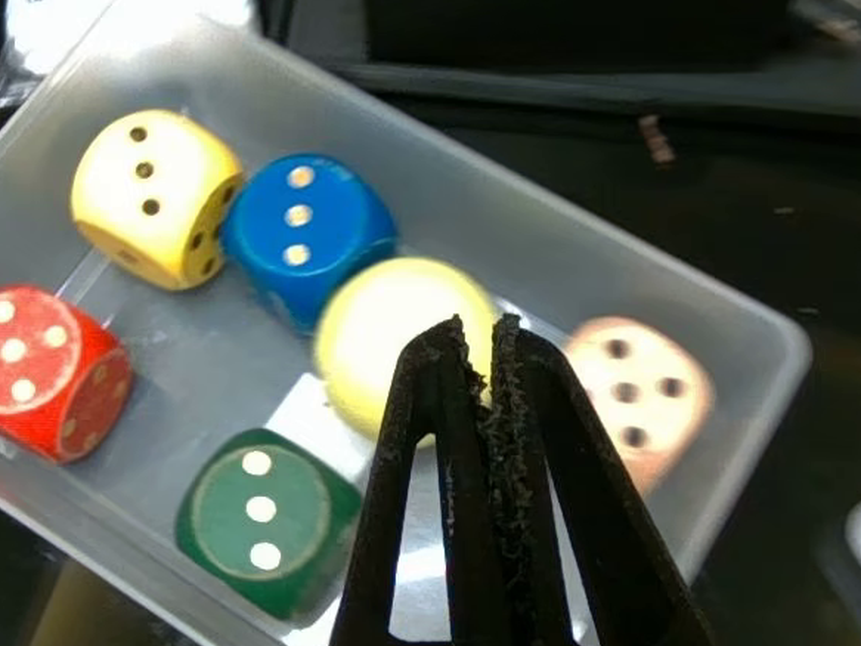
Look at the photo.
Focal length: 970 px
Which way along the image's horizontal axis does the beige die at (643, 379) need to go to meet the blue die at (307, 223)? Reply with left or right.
left

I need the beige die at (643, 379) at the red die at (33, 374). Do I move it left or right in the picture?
left

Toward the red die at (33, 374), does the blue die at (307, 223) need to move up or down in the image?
down

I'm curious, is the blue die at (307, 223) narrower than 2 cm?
no

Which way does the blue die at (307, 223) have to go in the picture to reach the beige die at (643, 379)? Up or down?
down

